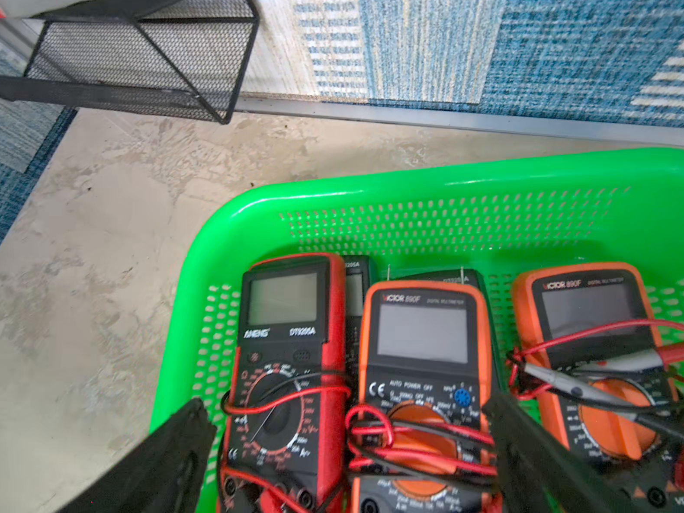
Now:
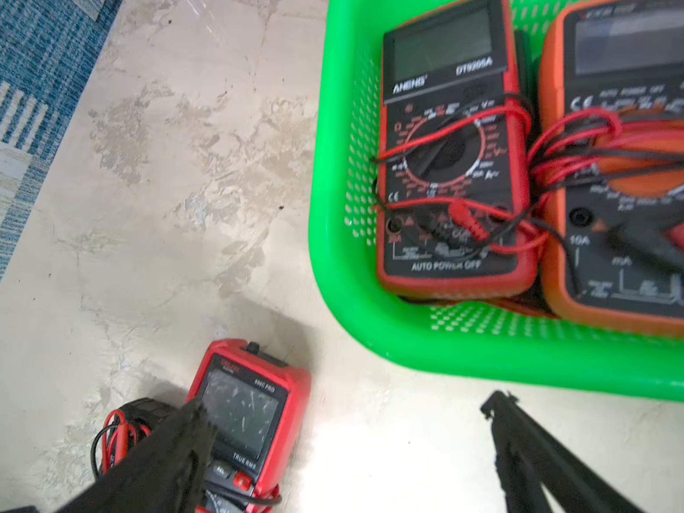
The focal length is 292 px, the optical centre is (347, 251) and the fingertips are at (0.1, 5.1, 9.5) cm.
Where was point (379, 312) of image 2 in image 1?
out of view
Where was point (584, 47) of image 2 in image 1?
[384, 328]
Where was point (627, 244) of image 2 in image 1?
out of view
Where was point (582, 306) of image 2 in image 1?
out of view
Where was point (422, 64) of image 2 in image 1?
[269, 314]
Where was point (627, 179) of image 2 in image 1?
[401, 479]
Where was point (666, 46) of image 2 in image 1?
[438, 342]
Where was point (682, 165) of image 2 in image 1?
[437, 477]
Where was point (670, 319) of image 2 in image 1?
out of view
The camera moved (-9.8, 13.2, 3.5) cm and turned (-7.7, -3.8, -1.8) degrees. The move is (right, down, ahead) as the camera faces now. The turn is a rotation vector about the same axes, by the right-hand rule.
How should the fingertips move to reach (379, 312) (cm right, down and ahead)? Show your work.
Same point in image 1: out of view, so can't triangulate
Depth ≈ 14.9 cm
Right of the camera ≈ 1.6 cm
Down from the camera ≈ 2.9 cm
From the fingertips = (right, down, depth) - fingertips = (1.6, 2.9, 14.9) - (0.1, 5.1, 9.5) = (1.5, -2.2, 5.4) cm
Is that point where the fingertips would close? no
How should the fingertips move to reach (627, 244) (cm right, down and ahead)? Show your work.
Same point in image 1: out of view, so can't triangulate
Depth ≈ 13.7 cm
Right of the camera = (x - centre x) · depth / focal length = (627 - 347) · 13.7 / 292 = 13.1 cm
Down from the camera = (y - centre y) · depth / focal length = (244 - 251) · 13.7 / 292 = -0.3 cm
From the fingertips = (right, down, depth) - fingertips = (13.1, -0.3, 13.7) - (0.1, 5.1, 9.5) = (13.0, -5.4, 4.2) cm
Is that point where the fingertips would close? no
